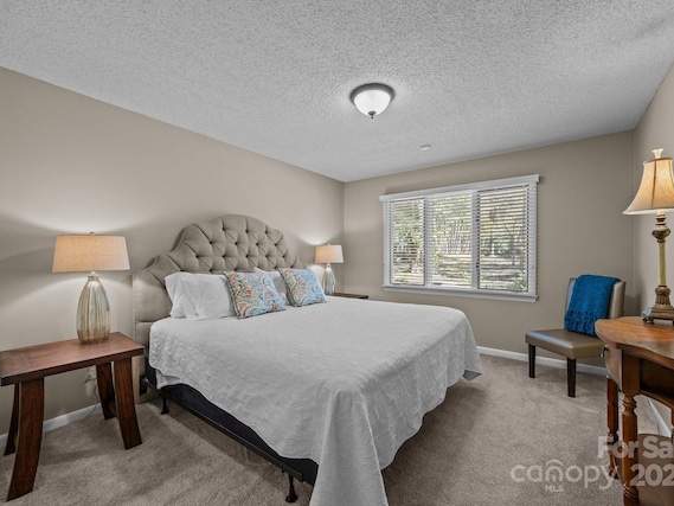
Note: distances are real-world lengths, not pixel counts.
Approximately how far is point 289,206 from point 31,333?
2.73 metres

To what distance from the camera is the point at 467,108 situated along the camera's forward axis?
8.55 feet

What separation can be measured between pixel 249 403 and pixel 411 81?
2.26 meters

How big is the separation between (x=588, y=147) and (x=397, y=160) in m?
1.98

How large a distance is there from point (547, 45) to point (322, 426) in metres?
2.35

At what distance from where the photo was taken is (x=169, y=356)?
2268 mm

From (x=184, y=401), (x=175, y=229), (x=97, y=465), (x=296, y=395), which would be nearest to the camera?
(x=296, y=395)

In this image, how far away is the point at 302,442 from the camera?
142 cm

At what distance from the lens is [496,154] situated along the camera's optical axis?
3769mm

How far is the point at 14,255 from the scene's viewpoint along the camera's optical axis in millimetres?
2145

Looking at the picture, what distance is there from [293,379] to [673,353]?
1.48 m

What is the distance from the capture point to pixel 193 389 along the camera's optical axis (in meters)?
2.10

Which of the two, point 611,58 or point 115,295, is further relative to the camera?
point 115,295

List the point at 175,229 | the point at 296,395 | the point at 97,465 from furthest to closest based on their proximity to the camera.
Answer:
the point at 175,229 > the point at 97,465 > the point at 296,395

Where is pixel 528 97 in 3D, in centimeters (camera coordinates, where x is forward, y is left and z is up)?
(243, -148, 120)

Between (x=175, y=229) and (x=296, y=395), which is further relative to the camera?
(x=175, y=229)

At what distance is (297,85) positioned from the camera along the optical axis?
7.39 ft

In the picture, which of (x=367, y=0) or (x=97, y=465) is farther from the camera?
(x=97, y=465)

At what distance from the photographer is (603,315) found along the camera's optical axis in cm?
286

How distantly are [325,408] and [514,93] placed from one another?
8.27ft

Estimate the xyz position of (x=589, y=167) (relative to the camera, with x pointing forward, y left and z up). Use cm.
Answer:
(322, -260, 88)

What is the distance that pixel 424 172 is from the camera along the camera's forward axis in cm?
435

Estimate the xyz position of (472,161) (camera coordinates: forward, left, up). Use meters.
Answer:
(3.95, -1.70, 1.14)
